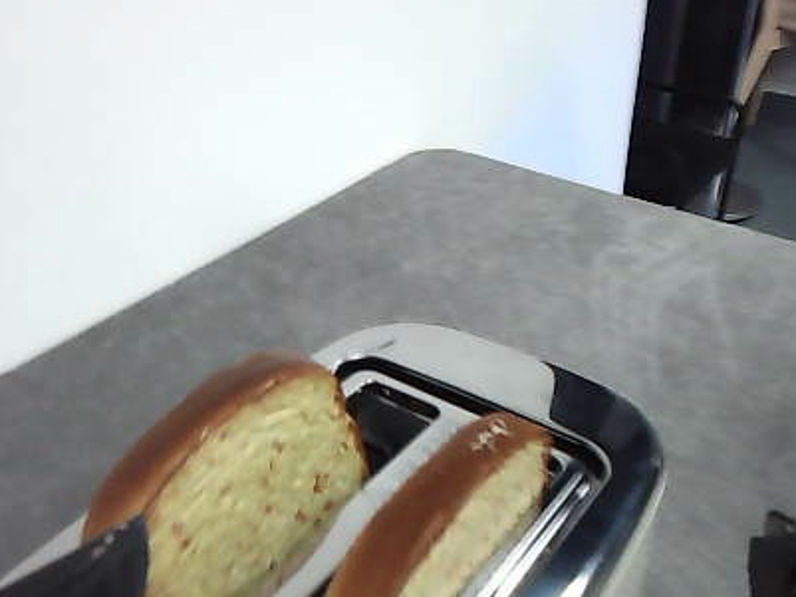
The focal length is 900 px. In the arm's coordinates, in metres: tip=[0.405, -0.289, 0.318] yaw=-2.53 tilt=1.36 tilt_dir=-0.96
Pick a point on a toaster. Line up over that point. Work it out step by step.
Toaster: pixel (590, 544)
Where the gripper would land: below the picture
Offset right in the picture ≈ 0.043 m
Offset up in the picture ≈ 0.122 m
Picture right, in the arm's axes = (cos(yaw), sin(yaw)) = (cos(-2.53), sin(-2.53)) = (-0.819, -0.574)
Picture up, in the arm's axes = (-sin(yaw), cos(yaw)) = (0.574, -0.819)
Move = offset right × picture right + offset up × picture up = 0.043 × (-0.819, -0.574) + 0.122 × (0.574, -0.819) = (0.035, -0.125) m
Target = tip + move = (0.405, -0.289) + (0.035, -0.125) = (0.440, -0.414) m
Distance to move = √(0.035² + (-0.125)²) = 0.130 m
Lined up before moving (within 0.02 m)? 0.130 ≥ 0.02, so no
